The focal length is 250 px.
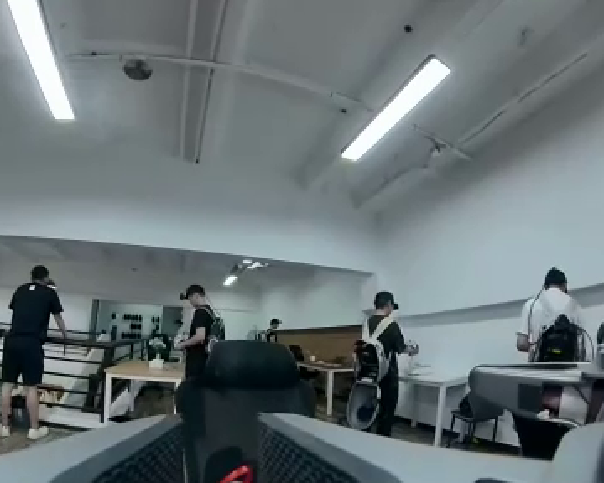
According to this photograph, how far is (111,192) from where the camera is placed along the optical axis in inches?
95.42

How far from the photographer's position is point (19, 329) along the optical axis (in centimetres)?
127.0

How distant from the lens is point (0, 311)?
2.861 m

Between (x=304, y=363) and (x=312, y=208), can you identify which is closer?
(x=312, y=208)

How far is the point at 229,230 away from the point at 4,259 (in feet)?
18.770

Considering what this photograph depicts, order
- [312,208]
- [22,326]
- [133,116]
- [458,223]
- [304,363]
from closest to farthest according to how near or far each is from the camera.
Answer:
1. [22,326]
2. [133,116]
3. [458,223]
4. [312,208]
5. [304,363]

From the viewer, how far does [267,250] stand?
3105mm

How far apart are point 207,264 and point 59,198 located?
322.2 cm

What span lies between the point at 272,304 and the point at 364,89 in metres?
4.436

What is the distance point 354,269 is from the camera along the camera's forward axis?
3.645m

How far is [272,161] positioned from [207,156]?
2.866 ft

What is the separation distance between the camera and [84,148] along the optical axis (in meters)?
2.409

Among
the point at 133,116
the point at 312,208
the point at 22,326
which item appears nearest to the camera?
the point at 22,326

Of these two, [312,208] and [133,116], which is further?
[312,208]

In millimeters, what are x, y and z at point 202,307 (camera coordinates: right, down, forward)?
(-1003, 667, 2374)

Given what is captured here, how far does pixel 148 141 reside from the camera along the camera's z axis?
9.228 feet

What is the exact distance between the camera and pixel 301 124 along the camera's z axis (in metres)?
2.892

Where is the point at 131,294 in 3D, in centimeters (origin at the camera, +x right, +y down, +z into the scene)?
(-332.6, 96.6, 416.2)

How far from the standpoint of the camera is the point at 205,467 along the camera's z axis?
54.8 cm

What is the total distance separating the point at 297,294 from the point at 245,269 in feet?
4.530

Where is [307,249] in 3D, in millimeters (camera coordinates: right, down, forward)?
(79, 96, 3386)

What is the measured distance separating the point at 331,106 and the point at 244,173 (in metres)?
1.366
